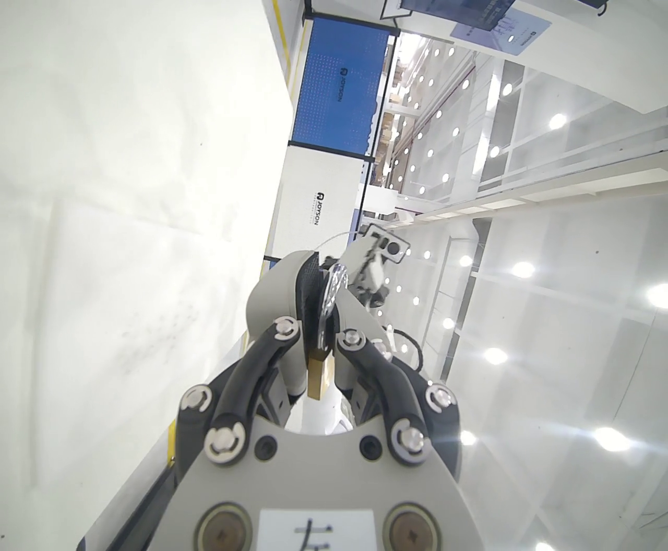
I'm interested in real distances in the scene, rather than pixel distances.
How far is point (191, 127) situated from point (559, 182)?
6.265 metres

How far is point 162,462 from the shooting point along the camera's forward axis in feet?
6.077

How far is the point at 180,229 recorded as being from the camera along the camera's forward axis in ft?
0.864

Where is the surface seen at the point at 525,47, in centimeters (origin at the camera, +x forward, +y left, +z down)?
(251.1, -227.3, -258.2)

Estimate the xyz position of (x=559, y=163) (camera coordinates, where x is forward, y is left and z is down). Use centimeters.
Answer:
(440.4, -445.1, -213.3)

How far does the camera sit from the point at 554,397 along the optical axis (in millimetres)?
4353

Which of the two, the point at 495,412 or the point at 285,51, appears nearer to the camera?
the point at 285,51

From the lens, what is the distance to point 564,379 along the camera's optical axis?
425.3 centimetres

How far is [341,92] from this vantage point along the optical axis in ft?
9.592

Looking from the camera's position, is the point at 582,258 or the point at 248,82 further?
the point at 582,258

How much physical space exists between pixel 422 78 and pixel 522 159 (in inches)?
151.50

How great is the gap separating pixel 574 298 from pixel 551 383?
1.655 m

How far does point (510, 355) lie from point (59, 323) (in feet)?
21.866

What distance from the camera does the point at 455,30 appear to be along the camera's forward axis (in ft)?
8.298

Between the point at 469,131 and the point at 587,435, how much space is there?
6596mm

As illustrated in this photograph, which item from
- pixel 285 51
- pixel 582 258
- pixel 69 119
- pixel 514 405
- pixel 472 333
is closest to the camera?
pixel 69 119

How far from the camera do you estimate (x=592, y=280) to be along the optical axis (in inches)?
160.81

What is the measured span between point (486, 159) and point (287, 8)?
539.8cm

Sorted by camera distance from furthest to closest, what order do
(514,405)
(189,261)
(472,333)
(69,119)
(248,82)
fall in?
1. (472,333)
2. (514,405)
3. (248,82)
4. (189,261)
5. (69,119)

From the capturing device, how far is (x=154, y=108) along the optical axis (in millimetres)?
185

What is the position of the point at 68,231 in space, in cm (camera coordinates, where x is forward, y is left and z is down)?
(14.2, 15.6, -2.7)

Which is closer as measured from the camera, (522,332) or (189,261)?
(189,261)

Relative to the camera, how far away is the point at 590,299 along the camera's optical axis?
407.4 cm
